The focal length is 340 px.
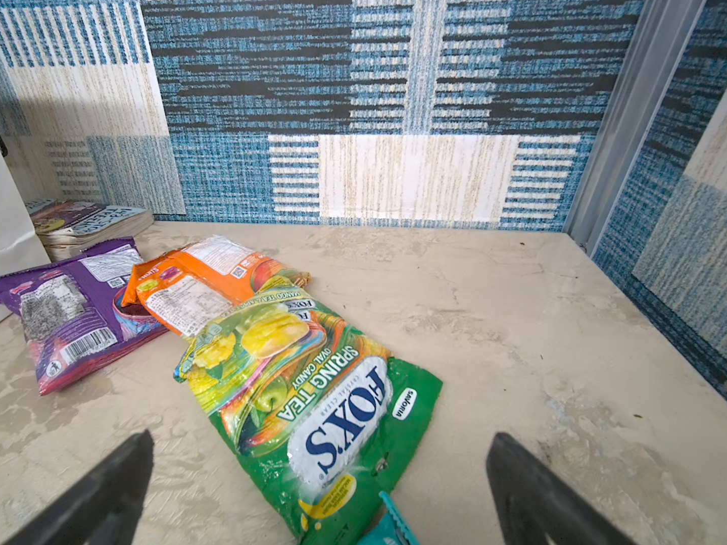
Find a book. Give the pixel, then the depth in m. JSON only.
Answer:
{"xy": [87, 220], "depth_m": 0.400}

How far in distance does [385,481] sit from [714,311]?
338 millimetres

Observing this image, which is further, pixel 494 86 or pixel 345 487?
pixel 494 86

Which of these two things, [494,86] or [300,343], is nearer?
[300,343]

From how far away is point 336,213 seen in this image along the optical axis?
50.5 cm

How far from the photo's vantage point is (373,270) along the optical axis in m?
0.39

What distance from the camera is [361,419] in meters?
0.22

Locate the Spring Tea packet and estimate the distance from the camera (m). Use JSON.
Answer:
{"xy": [313, 409], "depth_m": 0.208}

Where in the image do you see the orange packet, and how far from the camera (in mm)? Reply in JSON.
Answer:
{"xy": [202, 278], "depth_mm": 304}

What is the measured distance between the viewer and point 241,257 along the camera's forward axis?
1.081 feet

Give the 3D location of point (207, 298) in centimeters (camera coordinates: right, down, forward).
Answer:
(-13.8, 2.1, 28.5)

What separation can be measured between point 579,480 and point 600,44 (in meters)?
0.42

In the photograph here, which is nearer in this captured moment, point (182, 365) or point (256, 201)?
point (182, 365)

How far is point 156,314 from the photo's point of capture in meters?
0.26

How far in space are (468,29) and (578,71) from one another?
0.14 metres

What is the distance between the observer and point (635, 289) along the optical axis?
0.43m

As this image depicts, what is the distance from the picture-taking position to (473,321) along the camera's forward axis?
33.1 centimetres

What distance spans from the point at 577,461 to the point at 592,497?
0.065 ft

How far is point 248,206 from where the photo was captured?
0.50 metres

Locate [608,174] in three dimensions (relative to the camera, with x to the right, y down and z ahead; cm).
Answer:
(29.0, -11.2, 45.0)
